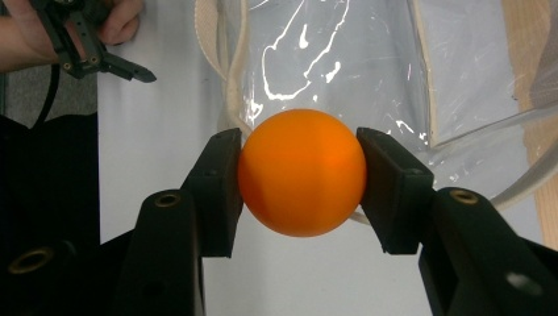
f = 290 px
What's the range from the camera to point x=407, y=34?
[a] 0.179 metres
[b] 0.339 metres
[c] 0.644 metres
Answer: [b] 0.339 metres
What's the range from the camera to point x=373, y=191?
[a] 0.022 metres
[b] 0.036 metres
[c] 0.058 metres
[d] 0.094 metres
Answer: [d] 0.094 metres
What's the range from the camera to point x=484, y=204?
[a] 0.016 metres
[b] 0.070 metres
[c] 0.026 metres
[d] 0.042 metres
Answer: [b] 0.070 metres
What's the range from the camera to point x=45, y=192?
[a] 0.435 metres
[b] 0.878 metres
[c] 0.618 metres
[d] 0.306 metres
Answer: [a] 0.435 metres
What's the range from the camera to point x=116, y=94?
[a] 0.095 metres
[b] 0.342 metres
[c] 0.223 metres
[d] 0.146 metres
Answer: [b] 0.342 metres
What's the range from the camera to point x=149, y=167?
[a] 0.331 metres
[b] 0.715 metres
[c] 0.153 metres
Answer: [a] 0.331 metres
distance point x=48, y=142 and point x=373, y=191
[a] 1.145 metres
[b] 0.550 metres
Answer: [b] 0.550 metres
